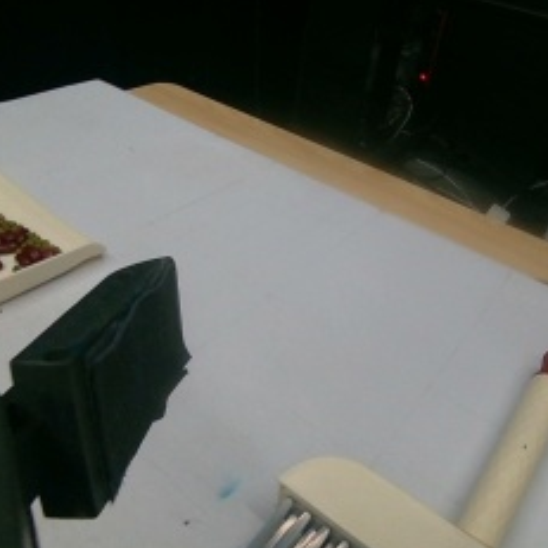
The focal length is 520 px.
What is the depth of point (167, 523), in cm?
22.3
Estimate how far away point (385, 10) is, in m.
1.519
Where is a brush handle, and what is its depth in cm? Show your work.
Pixel: (511, 466)
Opposite edges: (502, 438), (540, 456)
Apparent size = sqrt((540 - 502)**2 + (456 - 438)**2) = 42 px
Real size ~ 1.9 cm
Distance from the camera = focal length * real size / apparent size = 520 * 1.9 / 42 = 23.5 cm
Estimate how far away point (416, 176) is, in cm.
196.4
